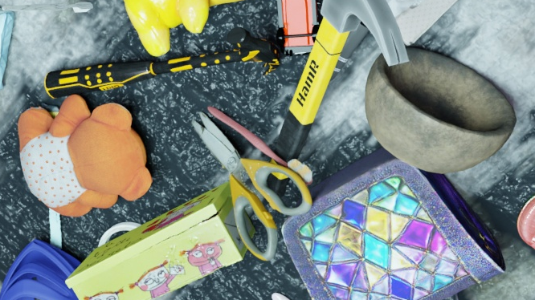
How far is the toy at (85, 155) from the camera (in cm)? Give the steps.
Opposite edges: (22, 171), (140, 136)
Actual size across the line of sight ≈ 16.0 cm
Apparent size = √((140 - 22)² + (171 - 136)²) = 123 px
Focal length ≈ 740 px
Depth = focal length × actual size / apparent size = 740 × 16.0 / 123 = 96.3 cm
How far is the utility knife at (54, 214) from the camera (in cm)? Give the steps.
Opposite edges: (52, 107), (55, 246)
Actual size across the line of sight ≈ 19.3 cm
Apparent size = √((55 - 52)² + (246 - 107)²) = 139 px
Depth = focal length × actual size / apparent size = 740 × 19.3 / 139 = 102.7 cm
